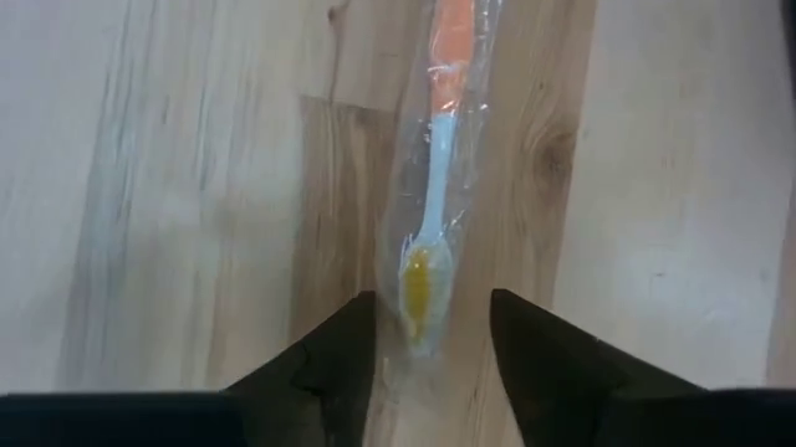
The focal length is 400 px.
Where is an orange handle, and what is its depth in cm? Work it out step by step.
Position in the image: (454, 20)
Edge pixels: (430, 57), (472, 57)
Size in pixels = 472 − 430 = 42 px
Real size ≈ 1.2 cm
Distance from the camera = focal length × real size ÷ size in pixels = 400 × 1.2 ÷ 42 = 11.4 cm
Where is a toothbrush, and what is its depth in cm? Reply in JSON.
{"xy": [427, 258], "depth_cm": 10.8}
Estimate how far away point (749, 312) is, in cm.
14.1
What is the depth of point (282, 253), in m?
0.11
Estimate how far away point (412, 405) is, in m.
0.12
